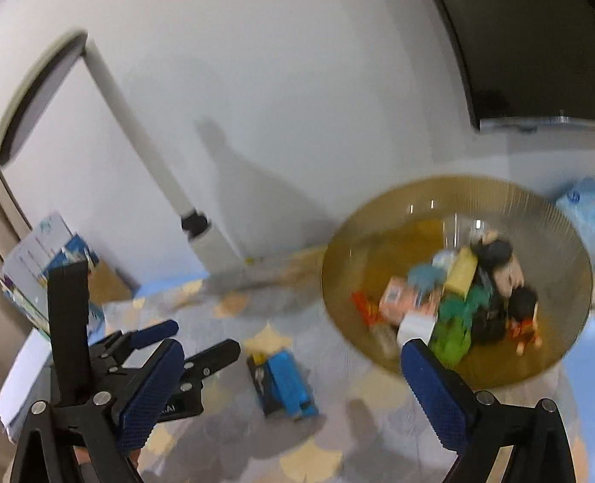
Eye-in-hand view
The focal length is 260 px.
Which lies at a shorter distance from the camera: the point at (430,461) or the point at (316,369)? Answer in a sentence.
That's the point at (430,461).
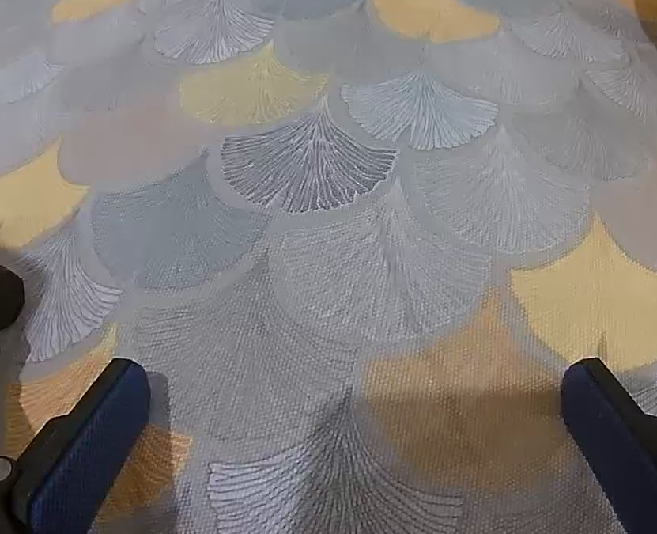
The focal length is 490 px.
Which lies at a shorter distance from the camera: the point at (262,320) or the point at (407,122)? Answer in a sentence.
That's the point at (262,320).
